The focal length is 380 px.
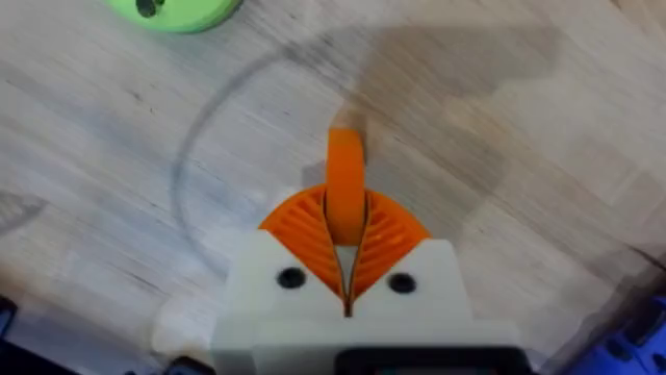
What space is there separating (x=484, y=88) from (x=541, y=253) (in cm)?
13.5

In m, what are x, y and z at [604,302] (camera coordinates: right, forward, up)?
(0.213, 0.303, -0.096)

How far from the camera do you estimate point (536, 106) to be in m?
0.252

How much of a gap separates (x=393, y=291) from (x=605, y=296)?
262mm

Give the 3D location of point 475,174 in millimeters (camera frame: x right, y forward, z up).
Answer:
(96, 266, 5)

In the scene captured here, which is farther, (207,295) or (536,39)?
(207,295)

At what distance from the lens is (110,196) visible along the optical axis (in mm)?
264

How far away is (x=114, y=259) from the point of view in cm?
28.0

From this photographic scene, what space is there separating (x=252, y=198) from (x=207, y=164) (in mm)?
38

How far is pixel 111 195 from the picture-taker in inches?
10.40

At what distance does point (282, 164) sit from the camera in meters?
0.260

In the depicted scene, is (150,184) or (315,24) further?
(150,184)

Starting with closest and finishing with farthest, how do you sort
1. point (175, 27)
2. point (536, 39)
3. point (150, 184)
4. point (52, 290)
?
point (175, 27) < point (536, 39) < point (150, 184) < point (52, 290)

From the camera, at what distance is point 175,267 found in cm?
28.4

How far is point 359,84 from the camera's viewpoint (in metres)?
0.244

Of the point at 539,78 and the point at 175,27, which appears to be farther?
the point at 539,78

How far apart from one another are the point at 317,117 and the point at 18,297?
0.875 feet

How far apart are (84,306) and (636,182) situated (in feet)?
1.375

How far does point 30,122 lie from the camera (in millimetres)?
247

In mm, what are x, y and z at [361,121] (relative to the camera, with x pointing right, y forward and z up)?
(16, 252, 40)

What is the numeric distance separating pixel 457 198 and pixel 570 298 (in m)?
0.131

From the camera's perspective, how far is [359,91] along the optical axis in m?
0.246

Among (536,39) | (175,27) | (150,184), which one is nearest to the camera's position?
(175,27)
